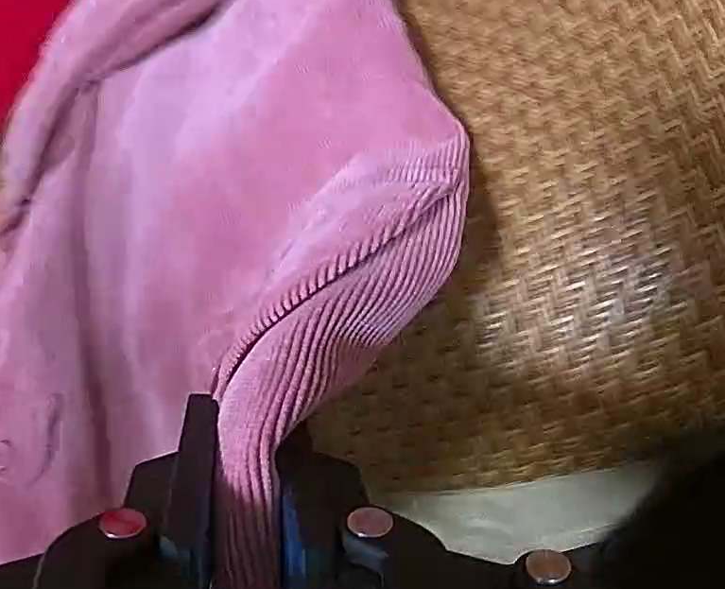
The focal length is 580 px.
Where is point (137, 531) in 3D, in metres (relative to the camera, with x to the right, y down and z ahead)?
(-0.030, 0.035, 0.075)

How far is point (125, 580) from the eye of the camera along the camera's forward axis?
2.74 inches

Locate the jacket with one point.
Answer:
(227, 157)

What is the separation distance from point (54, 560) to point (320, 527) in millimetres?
39

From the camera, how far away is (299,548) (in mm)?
80

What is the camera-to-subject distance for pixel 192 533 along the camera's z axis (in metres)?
0.077

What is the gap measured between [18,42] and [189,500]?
0.793m

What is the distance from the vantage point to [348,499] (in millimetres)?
92

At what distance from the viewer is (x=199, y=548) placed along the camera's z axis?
76 mm

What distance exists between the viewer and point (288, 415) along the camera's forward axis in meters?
0.105

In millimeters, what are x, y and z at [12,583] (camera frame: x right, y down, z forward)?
(-45, 41, 62)

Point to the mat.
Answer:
(699, 15)

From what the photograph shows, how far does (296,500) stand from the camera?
8.9 cm

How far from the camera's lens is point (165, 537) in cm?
7.5
